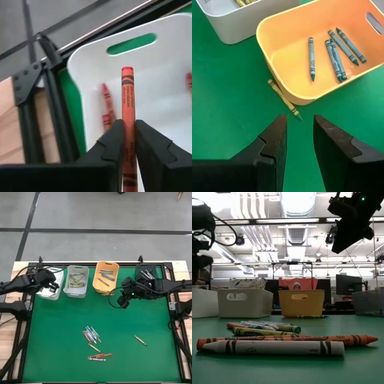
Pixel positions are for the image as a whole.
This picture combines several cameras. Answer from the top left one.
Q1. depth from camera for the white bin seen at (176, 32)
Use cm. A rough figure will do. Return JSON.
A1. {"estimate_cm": 17}

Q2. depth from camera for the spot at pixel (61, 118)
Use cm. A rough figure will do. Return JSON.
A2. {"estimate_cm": 25}

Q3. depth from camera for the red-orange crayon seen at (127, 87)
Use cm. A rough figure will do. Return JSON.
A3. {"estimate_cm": 10}

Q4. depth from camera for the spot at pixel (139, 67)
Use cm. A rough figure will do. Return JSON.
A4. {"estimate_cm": 22}

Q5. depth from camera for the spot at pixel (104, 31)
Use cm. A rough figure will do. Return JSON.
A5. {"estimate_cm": 27}

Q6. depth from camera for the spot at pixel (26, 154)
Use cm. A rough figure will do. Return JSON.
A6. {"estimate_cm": 25}

